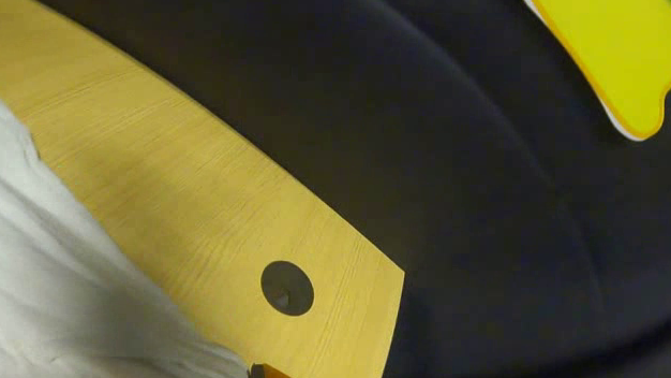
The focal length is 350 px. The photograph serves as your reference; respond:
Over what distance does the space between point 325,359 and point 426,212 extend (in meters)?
0.18

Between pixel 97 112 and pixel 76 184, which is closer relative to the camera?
pixel 76 184

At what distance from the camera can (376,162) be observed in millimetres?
324

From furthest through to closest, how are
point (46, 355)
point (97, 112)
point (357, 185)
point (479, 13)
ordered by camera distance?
point (357, 185), point (97, 112), point (479, 13), point (46, 355)

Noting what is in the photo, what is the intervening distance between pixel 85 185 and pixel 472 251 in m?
0.38

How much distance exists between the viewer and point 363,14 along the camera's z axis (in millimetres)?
229

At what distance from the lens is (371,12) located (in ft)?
0.74

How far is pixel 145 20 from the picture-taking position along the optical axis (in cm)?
28.0

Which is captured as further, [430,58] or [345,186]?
[345,186]

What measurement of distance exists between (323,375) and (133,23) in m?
0.44

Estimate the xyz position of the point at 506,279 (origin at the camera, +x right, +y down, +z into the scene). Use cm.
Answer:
(20.8, 10.9, 35.5)

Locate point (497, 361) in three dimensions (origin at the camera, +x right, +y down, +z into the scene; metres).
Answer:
(0.265, 0.267, 0.411)

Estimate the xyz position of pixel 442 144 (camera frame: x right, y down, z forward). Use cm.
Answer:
(9.4, -4.4, 28.5)

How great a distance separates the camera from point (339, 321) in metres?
0.30

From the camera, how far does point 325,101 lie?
11.68 inches

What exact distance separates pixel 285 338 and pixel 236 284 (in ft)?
0.22

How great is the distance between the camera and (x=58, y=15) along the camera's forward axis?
292 millimetres

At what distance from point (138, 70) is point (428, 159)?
329mm

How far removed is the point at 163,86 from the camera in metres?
0.34

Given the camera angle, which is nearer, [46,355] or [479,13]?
[46,355]

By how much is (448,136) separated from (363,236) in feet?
0.58

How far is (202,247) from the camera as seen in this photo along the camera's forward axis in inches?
9.99

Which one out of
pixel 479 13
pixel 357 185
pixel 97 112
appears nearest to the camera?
pixel 479 13
